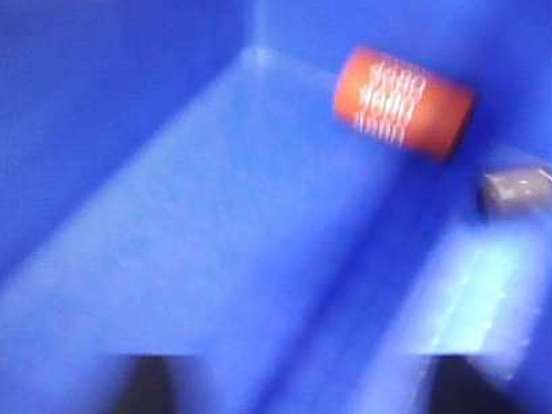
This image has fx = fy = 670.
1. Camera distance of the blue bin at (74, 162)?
33.9 cm
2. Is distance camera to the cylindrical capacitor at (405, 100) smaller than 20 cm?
Nope
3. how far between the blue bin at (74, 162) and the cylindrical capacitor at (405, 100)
20.0 cm
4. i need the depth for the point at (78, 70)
31.8 cm
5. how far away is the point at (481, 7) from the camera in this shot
37.6 cm
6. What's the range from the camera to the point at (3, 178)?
30.4 cm
